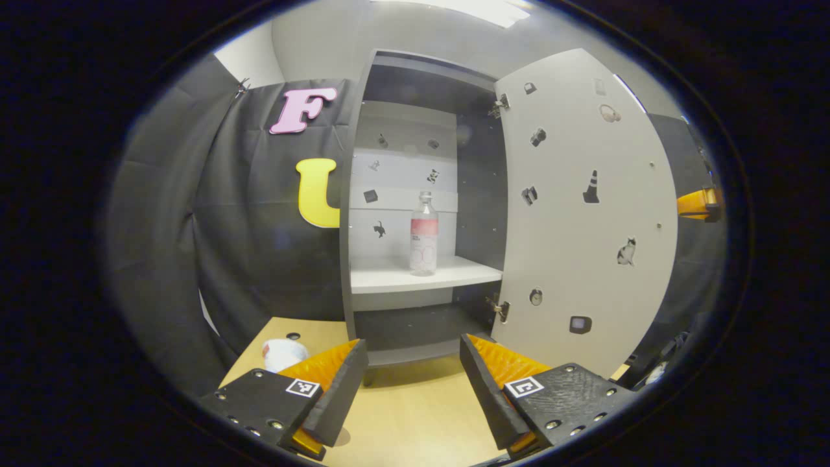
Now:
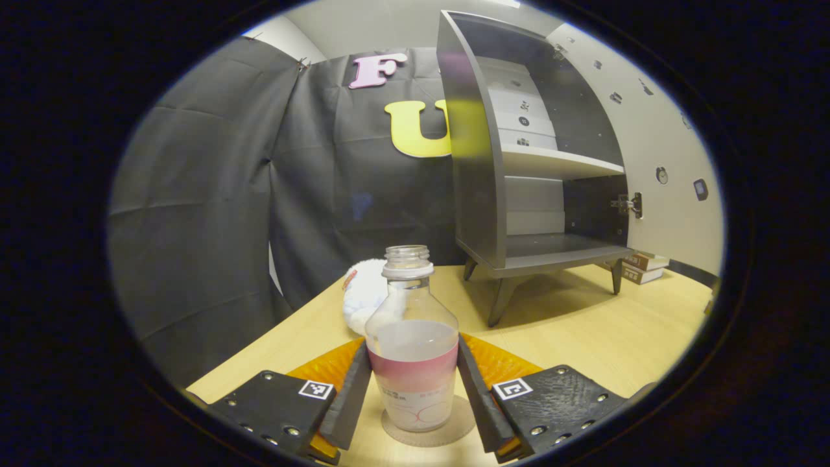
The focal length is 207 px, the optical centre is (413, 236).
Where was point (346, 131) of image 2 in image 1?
[258, 191]
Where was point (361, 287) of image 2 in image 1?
[273, 366]
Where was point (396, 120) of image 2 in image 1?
[304, 182]
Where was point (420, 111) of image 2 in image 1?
[329, 173]
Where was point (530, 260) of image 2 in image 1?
[387, 356]
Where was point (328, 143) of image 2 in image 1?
[242, 203]
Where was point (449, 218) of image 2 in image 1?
hidden
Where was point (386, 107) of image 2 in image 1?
[298, 165]
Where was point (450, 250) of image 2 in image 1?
hidden
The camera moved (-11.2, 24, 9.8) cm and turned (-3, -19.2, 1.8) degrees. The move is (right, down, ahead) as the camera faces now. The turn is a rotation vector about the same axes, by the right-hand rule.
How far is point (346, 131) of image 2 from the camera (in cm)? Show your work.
Match in image 1: (258, 191)
Lens distortion: too large to triangulate
Depth by eye ≈ 67.4 cm
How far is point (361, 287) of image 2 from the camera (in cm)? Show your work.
Match in image 1: (273, 366)
Lens distortion: too large to triangulate
Depth by eye ≈ 31.0 cm
